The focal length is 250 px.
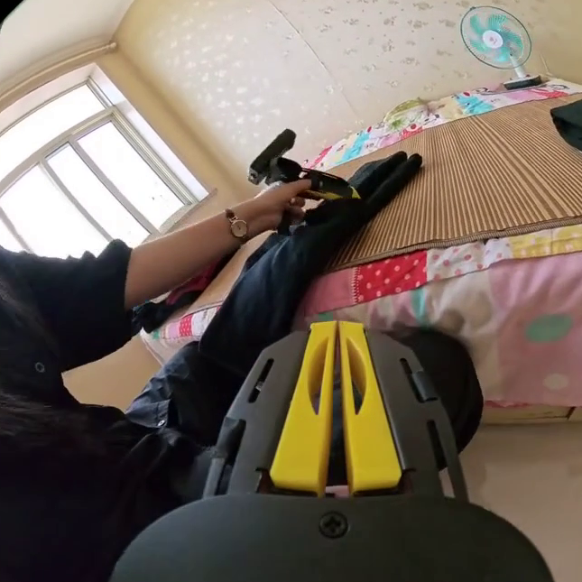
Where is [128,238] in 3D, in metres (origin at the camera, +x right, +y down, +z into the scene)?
(-1.202, -0.413, 1.684)

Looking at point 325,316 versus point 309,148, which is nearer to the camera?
point 325,316

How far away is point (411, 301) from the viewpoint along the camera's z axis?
259 millimetres

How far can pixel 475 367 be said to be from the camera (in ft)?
0.761

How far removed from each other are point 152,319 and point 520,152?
111.5cm

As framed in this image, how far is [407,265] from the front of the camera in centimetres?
27.0

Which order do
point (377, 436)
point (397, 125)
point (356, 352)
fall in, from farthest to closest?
point (397, 125)
point (356, 352)
point (377, 436)

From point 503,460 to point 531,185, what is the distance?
487mm

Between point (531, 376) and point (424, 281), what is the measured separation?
0.568ft

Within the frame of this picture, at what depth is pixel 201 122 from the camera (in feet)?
5.955

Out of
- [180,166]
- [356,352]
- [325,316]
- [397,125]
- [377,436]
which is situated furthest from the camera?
[180,166]

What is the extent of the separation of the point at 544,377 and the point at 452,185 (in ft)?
1.021

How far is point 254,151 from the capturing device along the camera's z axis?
6.021 ft

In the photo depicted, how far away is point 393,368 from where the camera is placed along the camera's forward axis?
0.271ft

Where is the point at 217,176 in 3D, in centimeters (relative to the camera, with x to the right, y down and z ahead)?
(-64.2, -97.4, 203.7)

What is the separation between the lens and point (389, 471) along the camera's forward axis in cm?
5.0

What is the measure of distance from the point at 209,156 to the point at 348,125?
121.9cm

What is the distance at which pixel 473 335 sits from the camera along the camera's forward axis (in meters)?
0.218

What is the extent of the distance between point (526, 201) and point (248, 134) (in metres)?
1.974

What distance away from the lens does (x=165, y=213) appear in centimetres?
192.7

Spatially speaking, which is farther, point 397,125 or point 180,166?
point 180,166

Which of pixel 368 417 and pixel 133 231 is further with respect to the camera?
pixel 133 231

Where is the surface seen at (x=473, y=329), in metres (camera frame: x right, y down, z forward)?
(0.189, 0.035, 0.216)
